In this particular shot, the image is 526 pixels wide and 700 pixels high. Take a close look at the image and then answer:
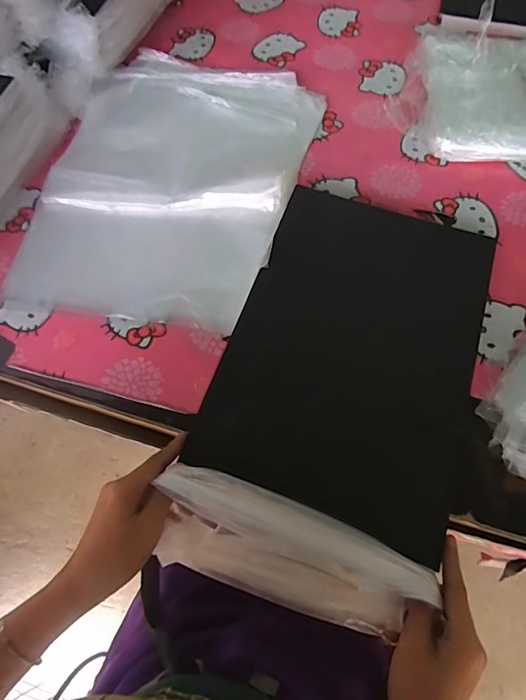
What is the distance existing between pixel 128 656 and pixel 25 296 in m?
0.425

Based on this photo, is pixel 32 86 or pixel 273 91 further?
pixel 273 91

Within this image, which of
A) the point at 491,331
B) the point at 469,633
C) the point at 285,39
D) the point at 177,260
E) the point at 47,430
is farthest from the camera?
the point at 47,430

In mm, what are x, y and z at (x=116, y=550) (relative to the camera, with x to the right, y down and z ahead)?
(-118, 161, 351)

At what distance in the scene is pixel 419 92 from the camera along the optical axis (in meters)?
0.633

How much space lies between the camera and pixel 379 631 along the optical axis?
352 millimetres

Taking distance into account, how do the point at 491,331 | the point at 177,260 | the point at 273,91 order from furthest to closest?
the point at 273,91, the point at 177,260, the point at 491,331

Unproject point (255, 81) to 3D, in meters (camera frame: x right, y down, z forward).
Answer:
(-0.011, -0.412, 0.674)

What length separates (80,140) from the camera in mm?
643

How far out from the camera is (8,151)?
0.524 meters

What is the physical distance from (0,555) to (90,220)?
1142 millimetres

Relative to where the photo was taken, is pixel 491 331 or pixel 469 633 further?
pixel 491 331

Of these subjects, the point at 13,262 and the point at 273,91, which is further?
the point at 273,91

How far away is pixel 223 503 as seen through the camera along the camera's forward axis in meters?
0.377

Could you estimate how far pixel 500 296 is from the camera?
51.4 centimetres

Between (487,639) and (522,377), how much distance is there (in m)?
1.008

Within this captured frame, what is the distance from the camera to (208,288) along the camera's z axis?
0.531 meters

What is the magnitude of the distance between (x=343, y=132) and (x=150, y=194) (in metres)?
0.295

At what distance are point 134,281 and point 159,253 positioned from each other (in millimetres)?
49

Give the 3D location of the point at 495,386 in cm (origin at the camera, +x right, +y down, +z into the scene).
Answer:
(24.5, 3.8, 45.6)

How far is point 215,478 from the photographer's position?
38.2 cm

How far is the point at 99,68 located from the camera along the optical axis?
61.9 centimetres

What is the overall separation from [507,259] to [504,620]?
3.410 ft
